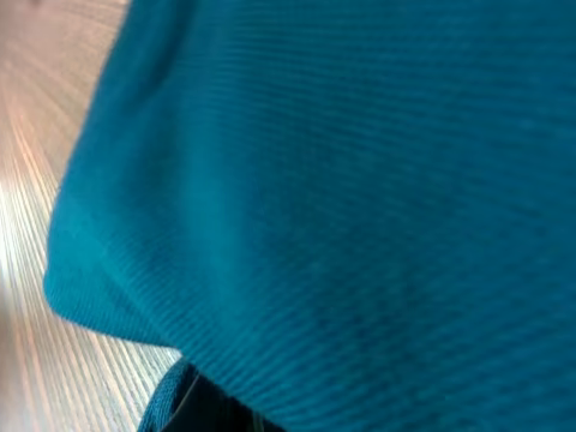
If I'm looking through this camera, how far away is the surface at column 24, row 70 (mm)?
Depth: 359 mm.
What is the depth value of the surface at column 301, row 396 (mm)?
About 61 mm from the camera.
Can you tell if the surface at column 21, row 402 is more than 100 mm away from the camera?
yes
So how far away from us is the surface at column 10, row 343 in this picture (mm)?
That's 277 mm.
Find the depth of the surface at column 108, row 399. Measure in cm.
It's 16.3 cm away.
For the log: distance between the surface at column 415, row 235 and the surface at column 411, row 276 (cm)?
My estimate is 0.7 cm.
